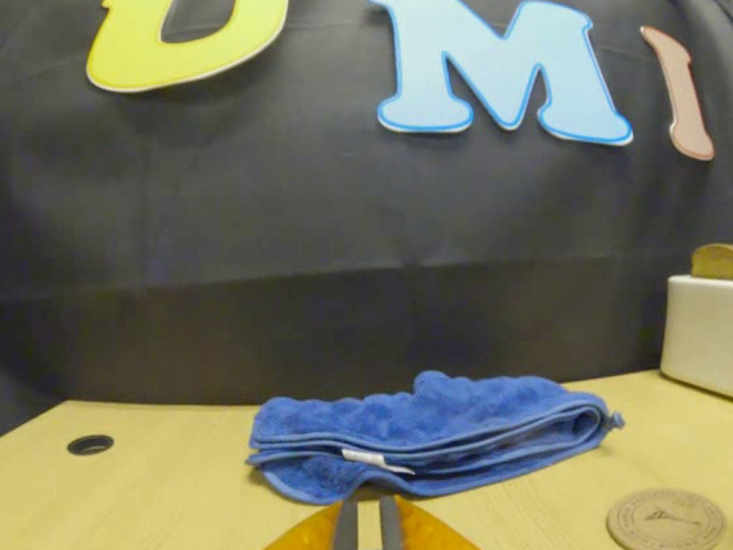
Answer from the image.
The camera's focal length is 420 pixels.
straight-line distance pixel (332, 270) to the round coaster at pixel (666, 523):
43.7 centimeters
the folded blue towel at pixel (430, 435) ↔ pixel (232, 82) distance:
52.6 centimeters
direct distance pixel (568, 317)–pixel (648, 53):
56.2 centimeters
